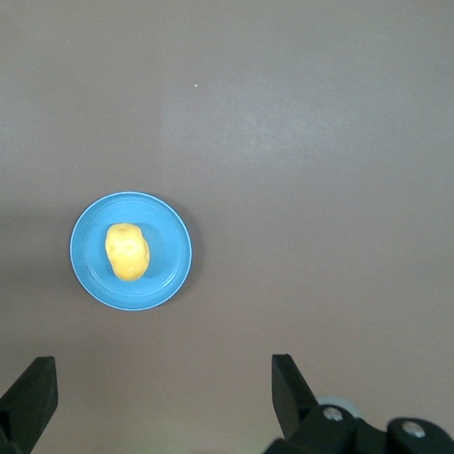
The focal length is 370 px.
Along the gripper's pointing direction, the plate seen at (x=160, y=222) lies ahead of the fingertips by 44 centimeters.
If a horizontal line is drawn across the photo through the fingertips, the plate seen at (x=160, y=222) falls above it.
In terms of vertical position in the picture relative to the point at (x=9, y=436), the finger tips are further up.
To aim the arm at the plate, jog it 3 centimeters to the left and 2 centimeters up.
